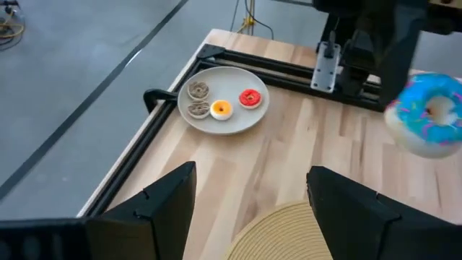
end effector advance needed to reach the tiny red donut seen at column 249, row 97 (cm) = 42
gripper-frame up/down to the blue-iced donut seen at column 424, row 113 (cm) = 2 up
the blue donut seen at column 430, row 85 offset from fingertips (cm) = 10 to the right / 4 up / 3 forward
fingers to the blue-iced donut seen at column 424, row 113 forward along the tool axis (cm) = 3
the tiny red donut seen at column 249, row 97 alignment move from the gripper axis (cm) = 2 to the right / 5 down
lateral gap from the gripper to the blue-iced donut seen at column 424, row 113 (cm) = 9 to the right
